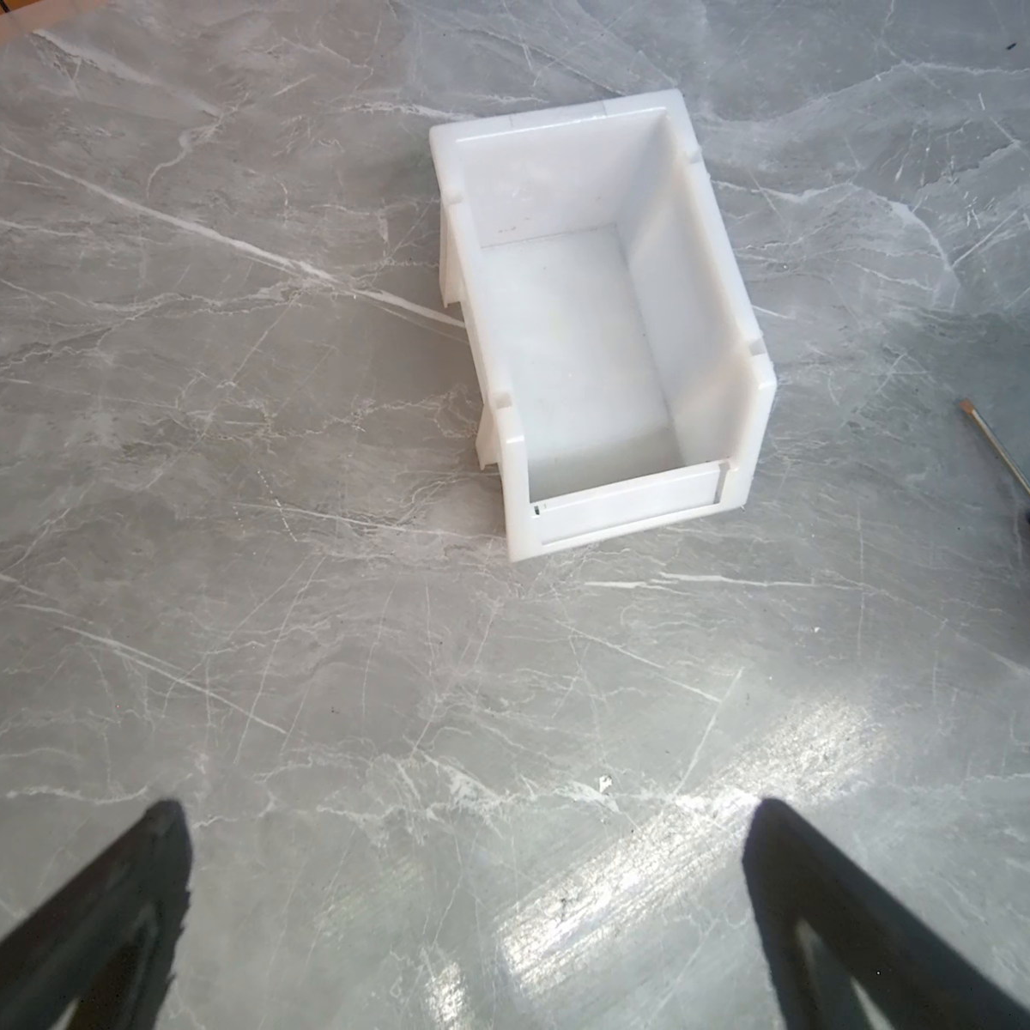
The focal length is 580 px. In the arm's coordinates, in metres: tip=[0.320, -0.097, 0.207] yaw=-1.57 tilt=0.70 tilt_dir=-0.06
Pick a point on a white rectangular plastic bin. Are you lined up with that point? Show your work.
White rectangular plastic bin: pixel (592, 281)
Going straight down, the gripper lands at: (451, 713)
Error right in the image ≈ 0.081 m
Error up in the image ≈ 0.222 m
Image right, in the arm's axes = (cos(yaw), sin(yaw)) = (cos(-1.57), sin(-1.57)) = (0.001, -1.000)
Image up, in the arm's axes = (-sin(yaw), cos(yaw)) = (1.000, 0.001)
Move = error right * image right + error up * image up = 0.081 * (0.001, -1.000) + 0.222 * (1.000, 0.001) = (0.222, -0.081) m
Goal = tip + move = (0.320, -0.097) + (0.222, -0.081) = (0.542, -0.178) m
Distance to move = sqrt(0.222^2 + (-0.081)^2) = 0.236 m
Lined up (within 0.02 m)? 0.236 >= 0.02, so no
